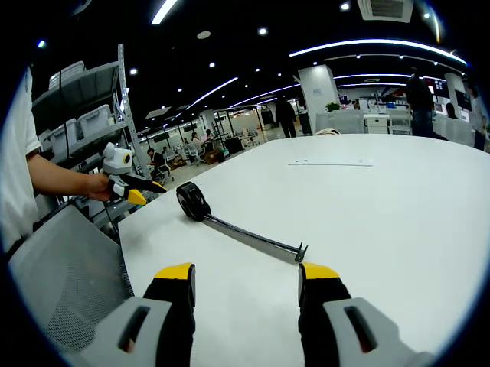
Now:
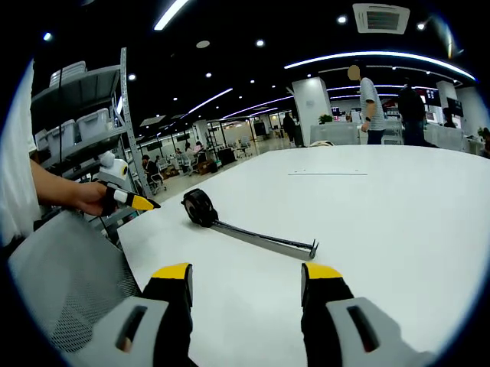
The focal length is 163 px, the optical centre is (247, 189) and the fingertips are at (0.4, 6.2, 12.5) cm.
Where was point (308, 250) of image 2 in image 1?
[294, 252]
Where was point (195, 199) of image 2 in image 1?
[186, 192]
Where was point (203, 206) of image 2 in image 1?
[193, 200]
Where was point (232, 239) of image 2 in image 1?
[221, 235]
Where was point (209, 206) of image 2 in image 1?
[200, 200]
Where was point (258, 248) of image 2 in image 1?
[244, 246]
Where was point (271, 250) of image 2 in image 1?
[257, 249]
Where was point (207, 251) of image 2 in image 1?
[199, 246]
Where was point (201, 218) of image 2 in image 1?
[193, 212]
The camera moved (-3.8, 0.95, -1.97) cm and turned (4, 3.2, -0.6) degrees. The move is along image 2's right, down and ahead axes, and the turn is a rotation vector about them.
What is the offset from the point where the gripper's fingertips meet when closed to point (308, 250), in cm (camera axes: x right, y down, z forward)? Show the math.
Match in image 1: (294, 252)
Lens distortion: too large to triangulate
Depth ≈ 22.7 cm
Right of the camera ≈ 9.4 cm
Down from the camera ≈ 9.4 cm
Offset = (right, down, depth) - fingertips = (9.4, 9.4, 22.7) - (0.4, 6.2, 12.5) = (9.0, 3.2, 10.2) cm
Between the fingers? no
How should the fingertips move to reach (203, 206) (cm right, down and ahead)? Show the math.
Match in image 1: (193, 200)
Lens distortion: small
Corrected for the turn = (193, 200) rotated by (-4, -3.2, 0.6) degrees = (182, 211)
Parallax in x = 182 - 203 = -21 px
Pixels from centre = 182 - 247 = -65 px
Depth = (focal length * move right - pixels from centre * move ahead) / parallax = (163 * (-3.8) - (-65) * (-1.97)) / (-21) = (-619.4 - 128.05) / (-21) = -747.45 / (-21) = 35.6 cm
Right of the camera ≈ -9.9 cm
Down from the camera ≈ 3.9 cm
Offset = (right, down, depth) - fingertips = (-9.9, 3.9, 35.6) - (0.4, 6.2, 12.5) = (-10.3, -2.3, 23.1) cm
Between the fingers? no
